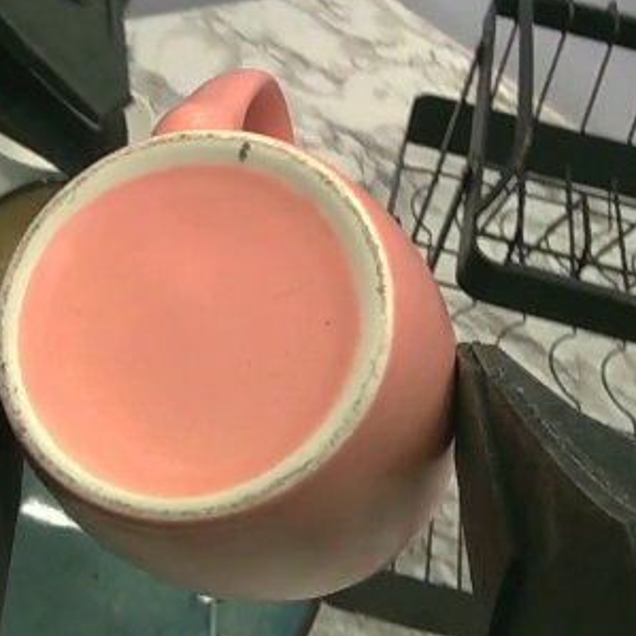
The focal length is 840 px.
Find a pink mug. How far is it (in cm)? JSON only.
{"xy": [226, 339], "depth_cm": 11.4}
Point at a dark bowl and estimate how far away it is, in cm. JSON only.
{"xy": [3, 222], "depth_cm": 49.7}
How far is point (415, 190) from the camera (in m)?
0.683
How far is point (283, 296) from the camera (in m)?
0.115
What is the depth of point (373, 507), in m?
0.118
